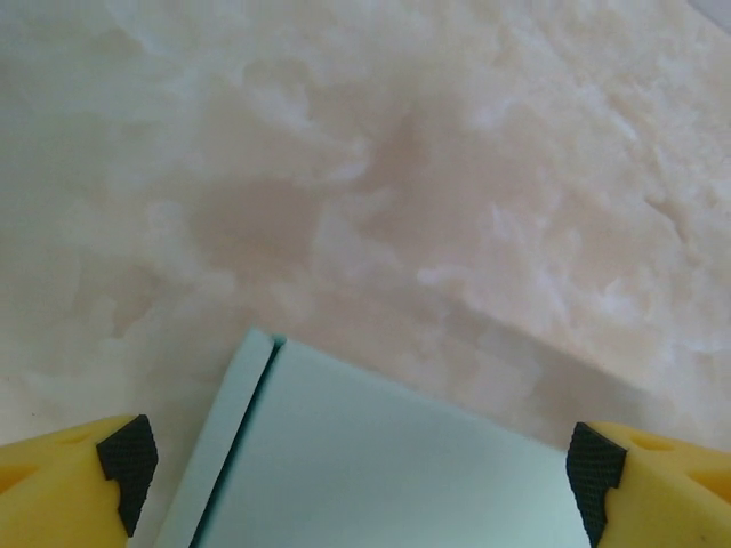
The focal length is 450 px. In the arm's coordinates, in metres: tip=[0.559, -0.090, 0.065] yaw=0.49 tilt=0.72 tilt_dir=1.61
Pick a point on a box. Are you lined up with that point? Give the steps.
Box: at (378, 469)
Going straight down, the gripper lands at: (311, 417)
Error right in the image ≈ 0.021 m
Error up in the image ≈ -0.016 m
Image right, in the arm's axes = (cos(yaw), sin(yaw)) = (cos(0.49), sin(0.49)) = (0.882, 0.471)
Image up, in the arm's axes = (-sin(yaw), cos(yaw)) = (-0.471, 0.882)
Move = error right × image right + error up × image up = 0.021 × (0.882, 0.471) + (-0.016) × (-0.471, 0.882) = (0.026, -0.004) m
Goal = tip + move = (0.559, -0.090) + (0.026, -0.004) = (0.585, -0.094) m
Distance to move = √(0.026² + (-0.004)²) = 0.026 m
Lined up (within 0.02 m)? 0.026 ≥ 0.02, so no
